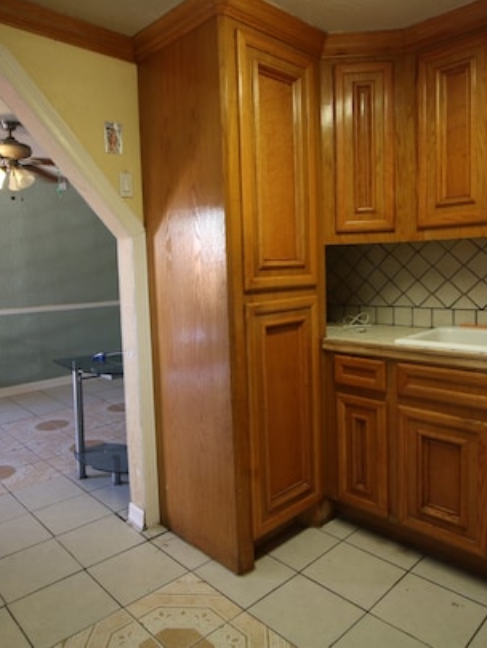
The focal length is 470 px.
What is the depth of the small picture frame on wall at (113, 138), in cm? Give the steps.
Edge pixels: (112, 121), (114, 154)
Real size ≈ 14.6 cm
Size in the image = √((114 − 112)² + (154 − 121)²) = 33 px
Distance from the camera = focal length × real size ÷ size in the image = 470 × 14.6 ÷ 33 = 207.9 cm
